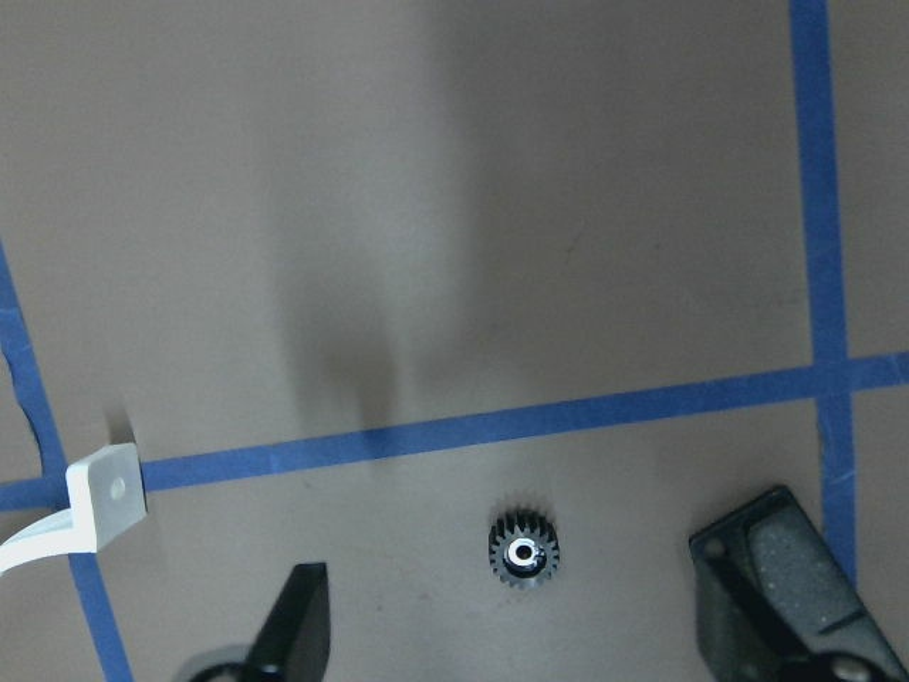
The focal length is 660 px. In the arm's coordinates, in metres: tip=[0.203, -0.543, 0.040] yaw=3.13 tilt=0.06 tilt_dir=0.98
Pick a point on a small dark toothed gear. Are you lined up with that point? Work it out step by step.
Small dark toothed gear: pixel (521, 536)
Where the gripper would land: (503, 502)
Offset right in the picture: about 0.005 m
Offset up in the picture: about -0.009 m
Picture right, in the arm's axes = (cos(yaw), sin(yaw)) = (cos(3.13), sin(3.13)) = (-1.000, 0.012)
Picture up, in the arm's axes = (-sin(yaw), cos(yaw)) = (-0.012, -1.000)
Move = offset right * picture right + offset up * picture up = 0.005 * (-1.000, 0.012) + (-0.009) * (-0.012, -1.000) = (-0.005, 0.009) m
Target = tip + move = (0.203, -0.543) + (-0.005, 0.009) = (0.198, -0.534) m
Length of the move = sqrt((-0.005)^2 + 0.009^2) = 0.010 m
Lined up (within 0.02 m)? 0.010 < 0.02, so yes
